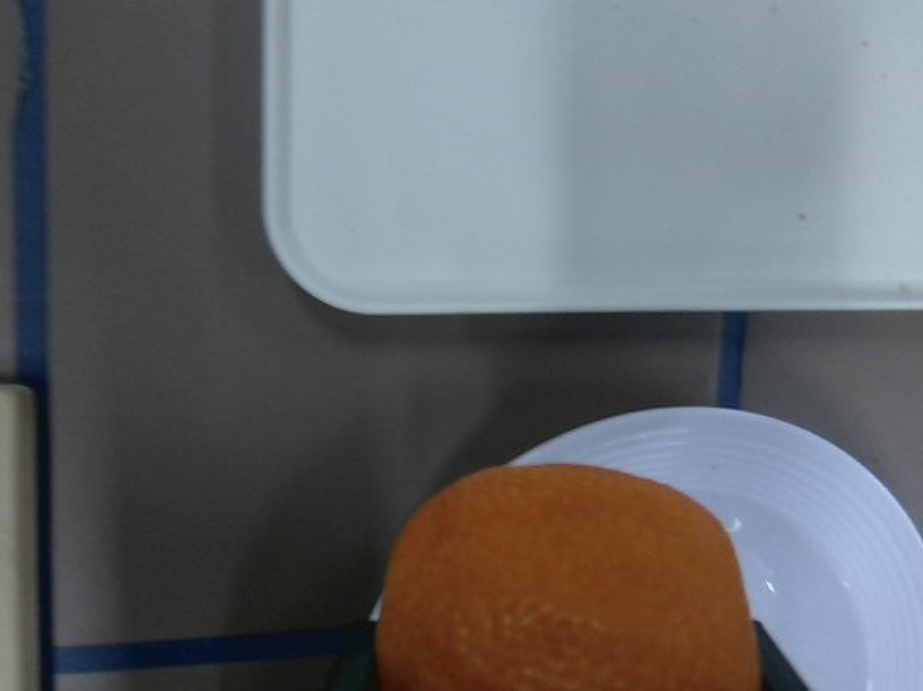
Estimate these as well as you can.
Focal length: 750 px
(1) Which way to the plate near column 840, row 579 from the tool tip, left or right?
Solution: right
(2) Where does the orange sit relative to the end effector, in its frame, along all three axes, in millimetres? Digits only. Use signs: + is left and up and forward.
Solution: [0, 18, -28]
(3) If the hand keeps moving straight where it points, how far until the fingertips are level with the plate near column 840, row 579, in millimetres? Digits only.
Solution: 93
